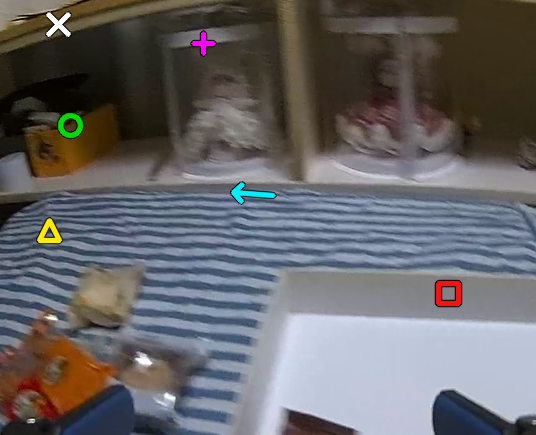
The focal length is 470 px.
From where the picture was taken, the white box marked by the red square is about 38 centimetres away.
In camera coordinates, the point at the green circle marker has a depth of 78 centimetres.
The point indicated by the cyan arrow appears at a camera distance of 63 centimetres.
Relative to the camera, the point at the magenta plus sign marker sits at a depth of 59 centimetres.
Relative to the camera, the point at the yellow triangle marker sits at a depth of 60 centimetres.
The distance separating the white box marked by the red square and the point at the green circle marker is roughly 69 centimetres.
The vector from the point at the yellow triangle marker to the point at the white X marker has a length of 30 centimetres.
